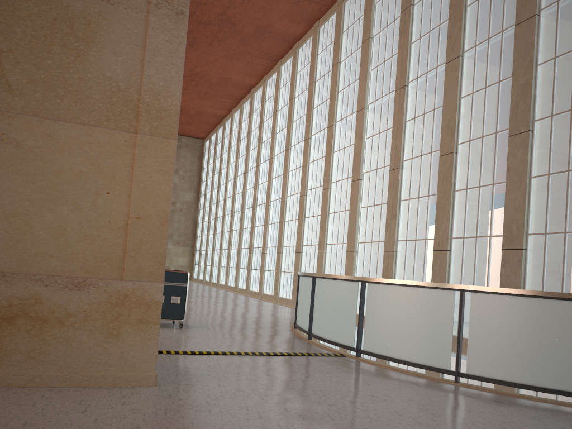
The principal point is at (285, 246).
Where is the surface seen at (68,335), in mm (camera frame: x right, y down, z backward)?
(-2888, 1185, -6578)

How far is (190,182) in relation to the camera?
2408 inches

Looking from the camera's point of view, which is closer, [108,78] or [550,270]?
[108,78]

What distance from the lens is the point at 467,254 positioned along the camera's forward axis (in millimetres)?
16642

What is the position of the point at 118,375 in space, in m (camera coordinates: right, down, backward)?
(-2.29, 1.76, -6.77)

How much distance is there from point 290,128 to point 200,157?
30513 mm

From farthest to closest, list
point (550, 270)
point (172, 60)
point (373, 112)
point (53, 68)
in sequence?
point (373, 112) > point (550, 270) > point (172, 60) > point (53, 68)

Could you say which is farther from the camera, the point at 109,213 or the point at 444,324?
the point at 444,324

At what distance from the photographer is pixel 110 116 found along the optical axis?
6.84 metres

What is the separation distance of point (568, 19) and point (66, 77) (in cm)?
1360

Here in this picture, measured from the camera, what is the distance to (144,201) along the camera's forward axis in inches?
274

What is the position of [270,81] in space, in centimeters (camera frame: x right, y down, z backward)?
(-121, -1303, -3889)

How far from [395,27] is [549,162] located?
11.5 metres

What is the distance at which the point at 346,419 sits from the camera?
240 inches

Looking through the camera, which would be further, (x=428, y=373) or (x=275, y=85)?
(x=275, y=85)

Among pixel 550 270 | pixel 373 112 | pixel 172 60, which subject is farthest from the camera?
pixel 373 112

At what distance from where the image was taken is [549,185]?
1385 centimetres

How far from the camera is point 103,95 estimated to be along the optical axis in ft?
22.4

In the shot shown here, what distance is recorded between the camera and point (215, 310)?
63.3 ft

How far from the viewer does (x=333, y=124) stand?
27.0 m

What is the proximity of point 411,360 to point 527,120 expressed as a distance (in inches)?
360

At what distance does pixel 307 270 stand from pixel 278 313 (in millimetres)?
8811

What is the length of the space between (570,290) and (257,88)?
33721 mm
